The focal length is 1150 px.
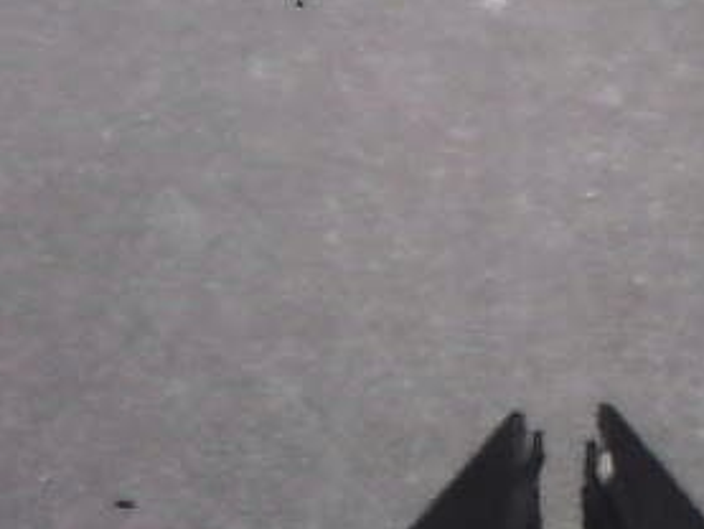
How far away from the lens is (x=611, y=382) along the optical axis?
0.973 ft

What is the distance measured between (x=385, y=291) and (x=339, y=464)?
63 mm

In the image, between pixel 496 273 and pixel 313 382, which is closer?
pixel 313 382

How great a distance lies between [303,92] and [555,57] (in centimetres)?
10.0

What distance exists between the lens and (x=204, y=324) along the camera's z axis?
31.6 centimetres

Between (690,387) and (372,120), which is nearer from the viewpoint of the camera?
(690,387)

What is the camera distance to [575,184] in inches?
14.53

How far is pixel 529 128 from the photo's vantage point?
39.7 centimetres

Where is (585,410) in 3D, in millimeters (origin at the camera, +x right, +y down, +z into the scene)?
(58, 37, 289)

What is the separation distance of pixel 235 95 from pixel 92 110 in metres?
0.05

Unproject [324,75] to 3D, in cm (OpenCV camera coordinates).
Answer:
(-1.0, -6.8, 42.1)

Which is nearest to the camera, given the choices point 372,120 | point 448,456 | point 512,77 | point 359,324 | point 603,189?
point 448,456

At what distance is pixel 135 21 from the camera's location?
0.45m

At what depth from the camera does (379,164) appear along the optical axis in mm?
377

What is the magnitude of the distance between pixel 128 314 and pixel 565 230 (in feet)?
0.42

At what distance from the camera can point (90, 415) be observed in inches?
11.43

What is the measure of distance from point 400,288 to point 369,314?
0.044 feet

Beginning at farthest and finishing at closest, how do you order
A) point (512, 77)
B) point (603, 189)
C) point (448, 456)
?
point (512, 77) > point (603, 189) > point (448, 456)

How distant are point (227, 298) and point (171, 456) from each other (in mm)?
56

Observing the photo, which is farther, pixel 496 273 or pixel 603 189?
pixel 603 189

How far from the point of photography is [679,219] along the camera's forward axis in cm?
35.4

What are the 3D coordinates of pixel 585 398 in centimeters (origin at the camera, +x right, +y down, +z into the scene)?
(5.9, 3.4, 29.2)

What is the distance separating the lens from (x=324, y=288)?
326 mm
